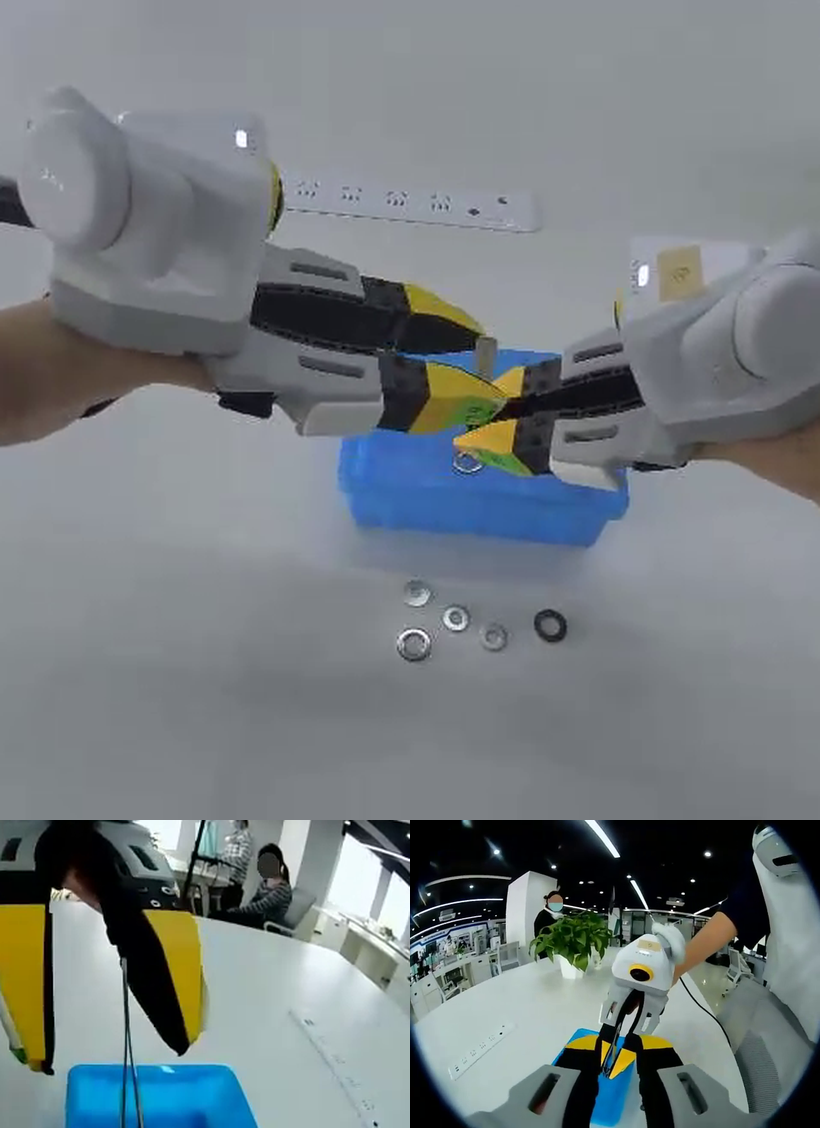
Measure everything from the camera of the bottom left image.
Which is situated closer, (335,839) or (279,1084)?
(279,1084)

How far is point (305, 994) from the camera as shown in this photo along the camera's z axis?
20.74 inches

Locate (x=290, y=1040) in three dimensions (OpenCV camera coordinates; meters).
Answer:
(0.122, 0.087, 0.361)

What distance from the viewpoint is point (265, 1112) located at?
23.6cm

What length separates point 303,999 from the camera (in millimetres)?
500

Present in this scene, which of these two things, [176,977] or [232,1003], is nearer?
[176,977]

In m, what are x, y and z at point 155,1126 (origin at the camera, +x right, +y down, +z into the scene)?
(-0.033, 0.117, 0.186)

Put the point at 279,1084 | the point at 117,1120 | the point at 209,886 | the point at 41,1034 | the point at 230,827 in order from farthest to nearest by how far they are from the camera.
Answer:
1. the point at 209,886
2. the point at 230,827
3. the point at 279,1084
4. the point at 117,1120
5. the point at 41,1034

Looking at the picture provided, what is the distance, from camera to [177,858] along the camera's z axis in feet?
13.32

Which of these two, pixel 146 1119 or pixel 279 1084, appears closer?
pixel 146 1119

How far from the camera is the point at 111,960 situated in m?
0.41

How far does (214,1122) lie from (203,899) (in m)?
2.26

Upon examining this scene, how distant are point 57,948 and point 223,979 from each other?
28.0cm

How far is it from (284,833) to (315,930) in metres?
1.68

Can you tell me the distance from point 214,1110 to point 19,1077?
0.549 feet

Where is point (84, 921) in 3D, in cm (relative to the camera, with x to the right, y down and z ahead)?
(-25.1, -11.9, 53.9)

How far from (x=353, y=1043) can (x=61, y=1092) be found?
1.474 feet

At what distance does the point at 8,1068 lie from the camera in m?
0.18

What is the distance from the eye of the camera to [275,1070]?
29.7 centimetres

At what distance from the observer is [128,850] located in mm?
115

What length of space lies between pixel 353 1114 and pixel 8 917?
36.7 cm

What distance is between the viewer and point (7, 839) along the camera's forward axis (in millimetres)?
83

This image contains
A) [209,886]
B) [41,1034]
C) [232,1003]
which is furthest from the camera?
[209,886]
